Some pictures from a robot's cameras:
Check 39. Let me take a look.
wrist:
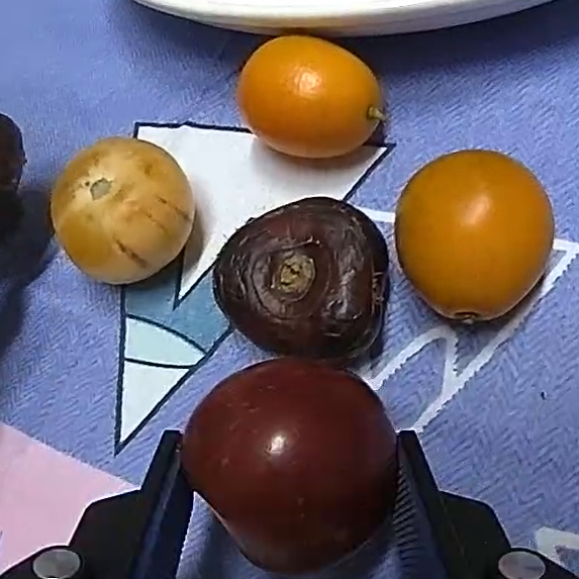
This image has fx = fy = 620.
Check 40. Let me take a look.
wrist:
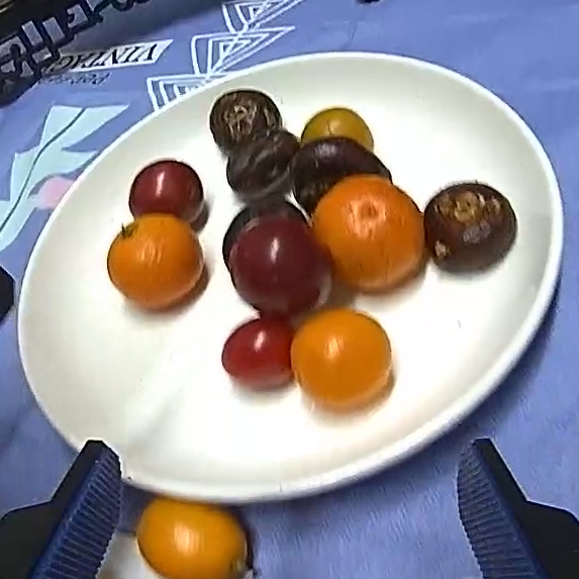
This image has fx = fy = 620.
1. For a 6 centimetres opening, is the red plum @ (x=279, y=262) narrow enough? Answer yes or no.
yes
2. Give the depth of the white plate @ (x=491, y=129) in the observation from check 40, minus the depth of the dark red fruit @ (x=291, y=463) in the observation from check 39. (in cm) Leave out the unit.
18
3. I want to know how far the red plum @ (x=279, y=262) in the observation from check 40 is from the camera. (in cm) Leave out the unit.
23
